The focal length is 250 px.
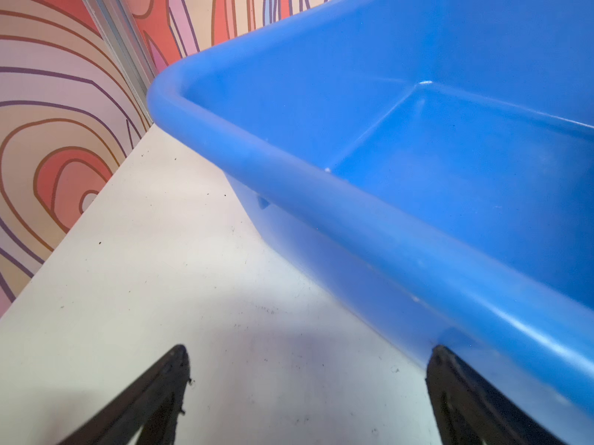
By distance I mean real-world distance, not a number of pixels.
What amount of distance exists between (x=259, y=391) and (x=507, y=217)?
236mm

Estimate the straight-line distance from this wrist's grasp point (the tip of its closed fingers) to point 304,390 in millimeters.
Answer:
71

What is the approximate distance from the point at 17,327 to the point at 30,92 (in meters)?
0.22

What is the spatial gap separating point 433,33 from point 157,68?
40.9 cm

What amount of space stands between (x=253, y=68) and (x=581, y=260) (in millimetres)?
271

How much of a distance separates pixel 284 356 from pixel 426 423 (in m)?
0.09

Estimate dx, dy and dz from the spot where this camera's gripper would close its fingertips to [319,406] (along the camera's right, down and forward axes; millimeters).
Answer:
(9, 51, 49)

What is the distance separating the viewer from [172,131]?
104 millimetres

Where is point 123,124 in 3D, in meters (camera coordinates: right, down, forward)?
(-0.262, -0.139, 0.386)

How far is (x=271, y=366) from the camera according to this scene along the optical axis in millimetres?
160

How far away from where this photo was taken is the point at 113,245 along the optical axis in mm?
231

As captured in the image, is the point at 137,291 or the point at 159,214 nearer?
the point at 137,291

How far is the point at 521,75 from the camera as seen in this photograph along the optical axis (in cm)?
28.2

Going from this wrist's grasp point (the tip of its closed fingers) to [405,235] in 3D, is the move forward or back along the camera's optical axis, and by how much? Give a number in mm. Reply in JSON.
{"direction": "back", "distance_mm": 38}

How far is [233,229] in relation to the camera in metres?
0.23

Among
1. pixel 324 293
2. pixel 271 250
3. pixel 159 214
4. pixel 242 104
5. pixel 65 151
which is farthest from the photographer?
pixel 65 151

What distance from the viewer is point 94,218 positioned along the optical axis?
253 mm

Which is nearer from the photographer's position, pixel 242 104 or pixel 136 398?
pixel 136 398

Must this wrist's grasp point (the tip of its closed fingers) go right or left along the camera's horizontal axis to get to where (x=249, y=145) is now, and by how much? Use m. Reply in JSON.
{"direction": "left", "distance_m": 0.020}

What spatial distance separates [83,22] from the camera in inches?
12.55

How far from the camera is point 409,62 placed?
30.7 cm

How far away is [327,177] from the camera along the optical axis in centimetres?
7.2

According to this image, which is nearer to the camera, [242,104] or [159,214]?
[242,104]

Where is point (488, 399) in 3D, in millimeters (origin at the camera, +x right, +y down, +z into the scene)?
(52, 45, 66)

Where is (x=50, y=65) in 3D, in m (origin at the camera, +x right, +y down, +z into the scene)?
(-0.273, -0.164, 0.286)

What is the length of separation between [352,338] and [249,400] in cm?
7.1

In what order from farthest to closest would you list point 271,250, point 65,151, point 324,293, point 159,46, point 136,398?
1. point 159,46
2. point 65,151
3. point 271,250
4. point 324,293
5. point 136,398
